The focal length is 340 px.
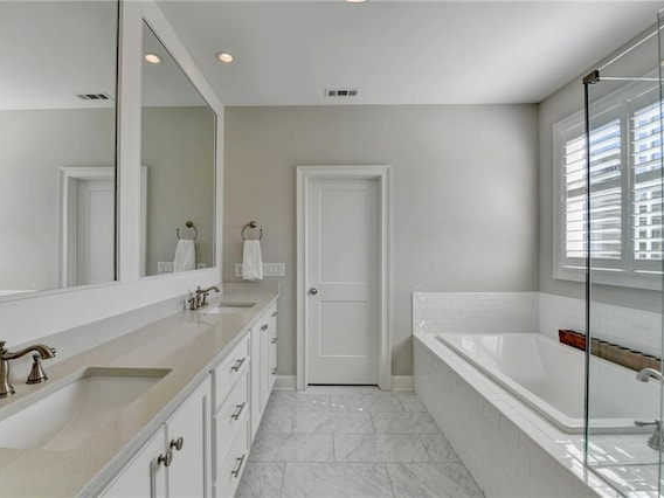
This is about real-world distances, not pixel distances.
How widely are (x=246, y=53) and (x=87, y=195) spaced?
1.53 m

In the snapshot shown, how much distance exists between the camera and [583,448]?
1.33m

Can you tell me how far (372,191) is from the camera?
3.24m

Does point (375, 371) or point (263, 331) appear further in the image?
point (375, 371)

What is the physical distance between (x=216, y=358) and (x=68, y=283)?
0.64 m

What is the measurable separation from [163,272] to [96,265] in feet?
1.85

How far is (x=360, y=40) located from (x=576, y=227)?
2.27m

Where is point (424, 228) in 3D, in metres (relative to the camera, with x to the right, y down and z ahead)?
(0.88, -0.19, 3.16)

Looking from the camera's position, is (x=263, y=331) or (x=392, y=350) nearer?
(x=263, y=331)

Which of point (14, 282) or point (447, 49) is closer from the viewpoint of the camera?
point (14, 282)

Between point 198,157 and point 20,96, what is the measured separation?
56.7 inches

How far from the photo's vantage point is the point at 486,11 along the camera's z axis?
1913 mm

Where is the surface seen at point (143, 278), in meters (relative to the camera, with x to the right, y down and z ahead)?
(-1.01, 0.16, 1.81)

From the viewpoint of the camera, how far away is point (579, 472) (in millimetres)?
1206

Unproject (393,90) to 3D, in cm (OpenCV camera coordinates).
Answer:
(53, -135, 287)

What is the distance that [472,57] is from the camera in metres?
2.39

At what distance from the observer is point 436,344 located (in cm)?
279

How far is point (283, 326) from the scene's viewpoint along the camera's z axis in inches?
125

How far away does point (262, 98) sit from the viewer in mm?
3020

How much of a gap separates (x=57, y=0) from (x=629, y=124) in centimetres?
235

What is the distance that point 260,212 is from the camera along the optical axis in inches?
124

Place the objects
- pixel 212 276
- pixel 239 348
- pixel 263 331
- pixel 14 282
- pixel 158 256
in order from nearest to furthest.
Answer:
pixel 14 282
pixel 239 348
pixel 158 256
pixel 263 331
pixel 212 276

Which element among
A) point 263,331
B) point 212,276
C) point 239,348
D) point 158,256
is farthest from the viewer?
point 212,276
